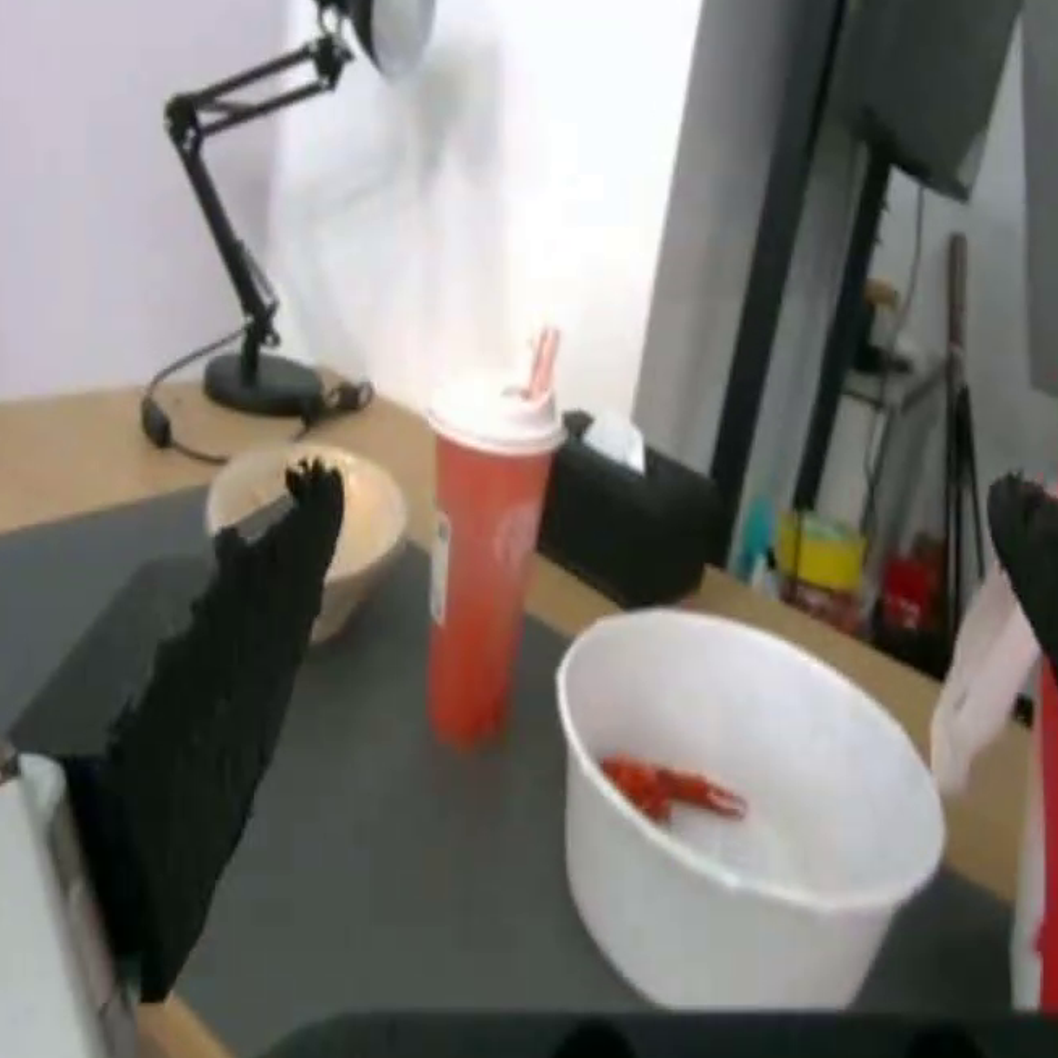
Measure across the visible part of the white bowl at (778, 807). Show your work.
Real span ≈ 21.9 cm
Edge pixels: (566, 813), (938, 803)
Span in the image = sqrt((938 - 566)^2 + (813 - 803)^2) = 372 px
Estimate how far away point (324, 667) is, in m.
0.59
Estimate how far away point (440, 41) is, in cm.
107.1
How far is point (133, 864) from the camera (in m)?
0.07
